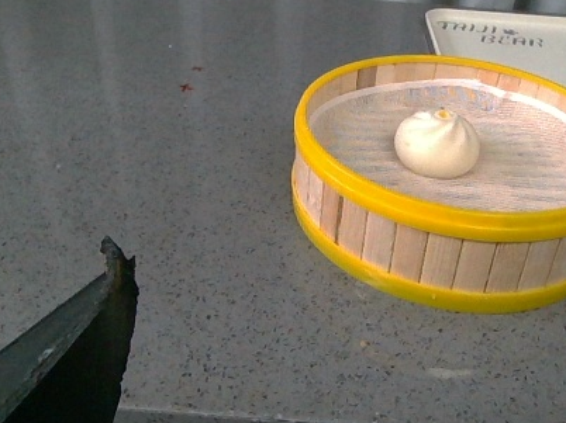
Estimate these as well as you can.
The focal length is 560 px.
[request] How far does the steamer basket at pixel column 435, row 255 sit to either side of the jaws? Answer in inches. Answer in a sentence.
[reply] My estimate is 2.2 in right.
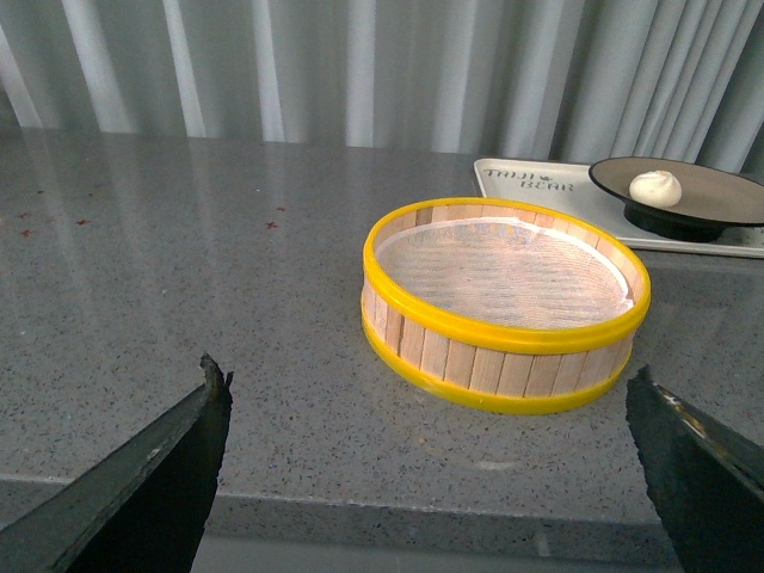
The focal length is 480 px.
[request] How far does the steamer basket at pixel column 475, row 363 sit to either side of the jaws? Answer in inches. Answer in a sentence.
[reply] My estimate is 2.0 in right.
